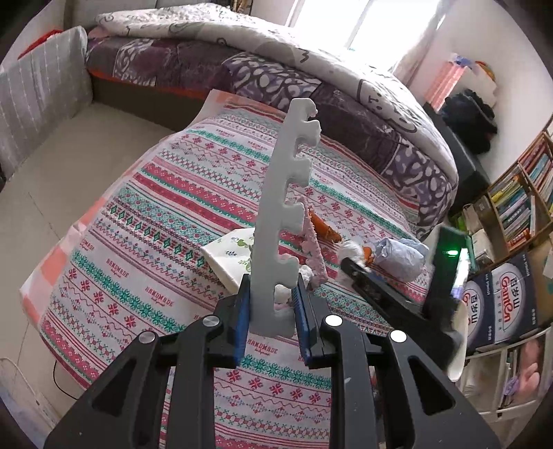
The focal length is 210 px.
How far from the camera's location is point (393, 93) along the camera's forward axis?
55.8 cm

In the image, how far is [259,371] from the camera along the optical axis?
0.711ft

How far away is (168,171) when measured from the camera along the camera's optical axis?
0.312 m

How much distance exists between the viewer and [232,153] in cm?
36.3

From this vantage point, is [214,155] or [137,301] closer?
[137,301]

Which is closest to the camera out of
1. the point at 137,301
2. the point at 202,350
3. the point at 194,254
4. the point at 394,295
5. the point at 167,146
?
the point at 202,350

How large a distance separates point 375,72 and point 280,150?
1.343m

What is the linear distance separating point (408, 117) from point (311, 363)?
26.89 inches

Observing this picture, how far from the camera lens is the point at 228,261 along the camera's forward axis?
0.779 feet

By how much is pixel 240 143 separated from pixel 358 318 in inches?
14.42

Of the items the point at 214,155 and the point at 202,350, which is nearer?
the point at 202,350

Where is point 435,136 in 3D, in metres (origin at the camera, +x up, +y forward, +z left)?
(0.307, 0.503, -0.542)

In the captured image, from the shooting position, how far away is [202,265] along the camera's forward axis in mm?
261

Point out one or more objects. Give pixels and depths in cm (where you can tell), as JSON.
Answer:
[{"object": "purple quilt", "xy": [311, 79], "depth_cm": 48.2}, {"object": "long grey notched foam strip", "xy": [282, 214], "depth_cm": 10.2}, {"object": "patterned cloth", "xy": [166, 221], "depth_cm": 27.1}, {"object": "grey cushion", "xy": [38, 107]}]

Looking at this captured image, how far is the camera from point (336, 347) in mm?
66

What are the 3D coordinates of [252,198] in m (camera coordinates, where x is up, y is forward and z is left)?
(0.048, 0.334, 0.031)

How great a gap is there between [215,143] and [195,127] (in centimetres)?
7.4

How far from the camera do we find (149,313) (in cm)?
21.1
